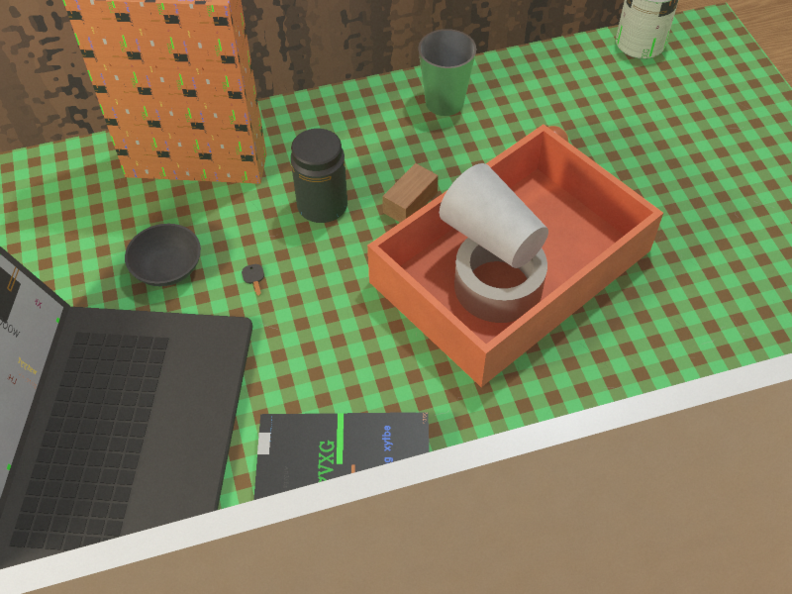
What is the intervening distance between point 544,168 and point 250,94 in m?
0.398

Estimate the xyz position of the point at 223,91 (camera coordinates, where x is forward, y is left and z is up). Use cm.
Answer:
(115.7, 20.8, 24.7)

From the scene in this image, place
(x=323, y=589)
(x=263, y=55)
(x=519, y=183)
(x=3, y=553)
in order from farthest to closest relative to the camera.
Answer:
(x=263, y=55), (x=519, y=183), (x=3, y=553), (x=323, y=589)

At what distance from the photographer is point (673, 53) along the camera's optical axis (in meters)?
1.434

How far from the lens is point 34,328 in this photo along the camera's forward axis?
1.103 m

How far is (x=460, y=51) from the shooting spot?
4.380 ft

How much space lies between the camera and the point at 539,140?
125.0 cm

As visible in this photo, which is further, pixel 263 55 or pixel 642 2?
pixel 263 55

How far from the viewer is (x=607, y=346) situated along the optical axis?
114.2cm

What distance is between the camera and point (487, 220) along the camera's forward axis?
3.630 ft

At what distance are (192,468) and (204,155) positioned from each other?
42.7cm

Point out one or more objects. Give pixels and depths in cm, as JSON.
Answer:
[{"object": "block", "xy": [410, 193], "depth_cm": 123.5}, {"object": "cup", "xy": [445, 80], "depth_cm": 129.7}]

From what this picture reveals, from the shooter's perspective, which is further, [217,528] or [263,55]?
[263,55]

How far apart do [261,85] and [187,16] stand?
0.643m

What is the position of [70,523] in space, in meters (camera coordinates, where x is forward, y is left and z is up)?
(1.007, 0.341, -0.237)

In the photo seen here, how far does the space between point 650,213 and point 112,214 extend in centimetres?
68.9

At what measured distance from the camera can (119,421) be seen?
1076 mm

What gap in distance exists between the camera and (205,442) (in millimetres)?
1061
